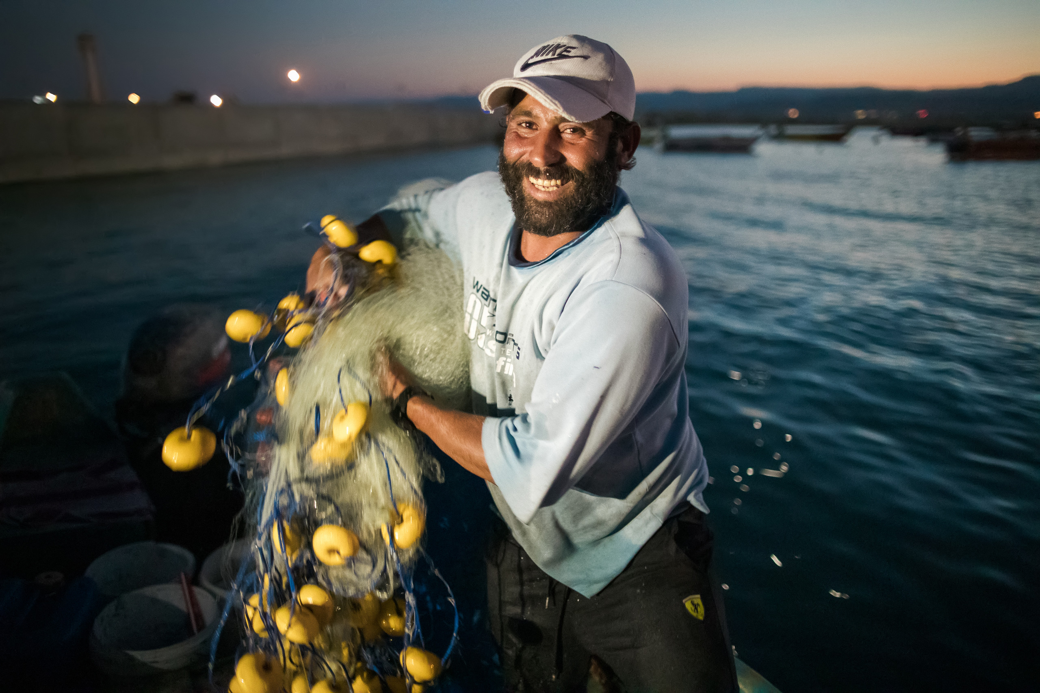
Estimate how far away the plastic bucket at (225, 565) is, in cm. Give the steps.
Edge pixels: (247, 539), (217, 596)
Physical span ≈ 33.1 cm
Span in the image = √((247 − 217)² + (596 − 539)²) = 64 px
Focal length ≈ 560 px
Depth = focal length × physical span ÷ span in the image = 560 × 33.1 ÷ 64 = 289.6 cm
